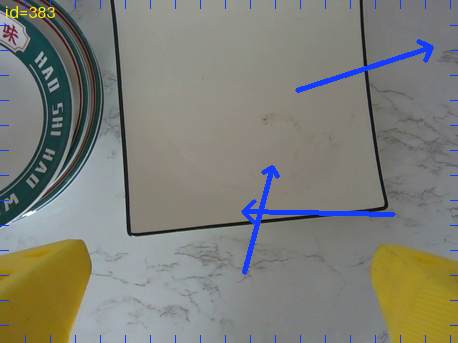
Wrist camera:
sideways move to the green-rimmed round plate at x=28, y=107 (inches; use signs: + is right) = -6.2
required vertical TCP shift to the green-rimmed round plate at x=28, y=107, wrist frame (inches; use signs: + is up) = +0.4
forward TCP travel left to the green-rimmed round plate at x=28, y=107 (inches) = 5.4
